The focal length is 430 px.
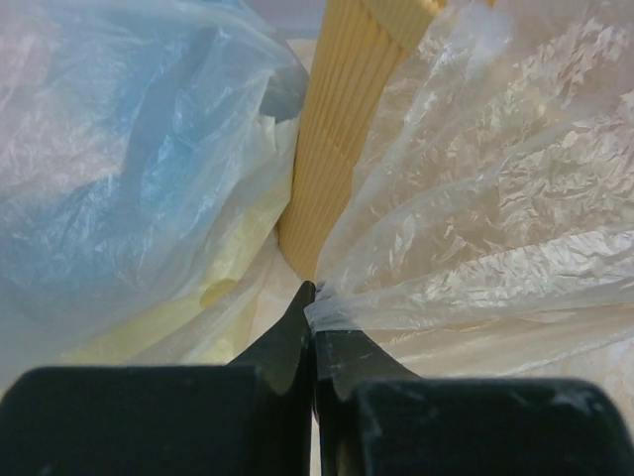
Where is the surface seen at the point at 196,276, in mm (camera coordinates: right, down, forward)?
(-78, 25, 276)

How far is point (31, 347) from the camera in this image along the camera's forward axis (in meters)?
0.245

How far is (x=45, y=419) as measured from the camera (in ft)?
0.102

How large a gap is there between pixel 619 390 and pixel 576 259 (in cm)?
41.9

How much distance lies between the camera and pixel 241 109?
24.6cm

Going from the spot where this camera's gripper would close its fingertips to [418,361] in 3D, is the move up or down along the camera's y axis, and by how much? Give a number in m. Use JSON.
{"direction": "down", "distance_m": 0.021}

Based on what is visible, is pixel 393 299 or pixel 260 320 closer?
pixel 393 299

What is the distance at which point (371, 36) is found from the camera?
174mm

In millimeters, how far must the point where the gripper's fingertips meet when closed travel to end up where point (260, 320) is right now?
244

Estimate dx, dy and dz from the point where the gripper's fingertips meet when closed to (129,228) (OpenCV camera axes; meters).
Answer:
(-0.102, -0.024, 0.083)

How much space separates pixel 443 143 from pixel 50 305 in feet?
0.705

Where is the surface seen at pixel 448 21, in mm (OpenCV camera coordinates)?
(45, -74, 145)

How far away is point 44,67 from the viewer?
0.713ft

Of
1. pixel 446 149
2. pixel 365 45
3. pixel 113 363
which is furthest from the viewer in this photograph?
pixel 113 363

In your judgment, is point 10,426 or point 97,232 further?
point 97,232

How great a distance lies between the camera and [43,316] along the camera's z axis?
0.230 m

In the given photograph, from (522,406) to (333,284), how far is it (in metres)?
0.091

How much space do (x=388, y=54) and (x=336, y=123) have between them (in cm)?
6.4

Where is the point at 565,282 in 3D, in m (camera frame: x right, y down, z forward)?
(0.077, 0.014, 0.131)

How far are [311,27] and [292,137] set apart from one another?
13.43 inches

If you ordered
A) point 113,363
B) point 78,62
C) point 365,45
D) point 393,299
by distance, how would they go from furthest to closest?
point 113,363 → point 78,62 → point 365,45 → point 393,299

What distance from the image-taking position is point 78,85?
0.730 ft

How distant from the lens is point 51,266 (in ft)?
0.727

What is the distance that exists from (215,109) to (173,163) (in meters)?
0.039

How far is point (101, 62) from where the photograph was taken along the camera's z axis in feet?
0.744

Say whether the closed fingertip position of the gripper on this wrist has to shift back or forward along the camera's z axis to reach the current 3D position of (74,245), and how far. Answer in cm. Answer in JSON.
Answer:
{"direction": "forward", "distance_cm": 7.4}
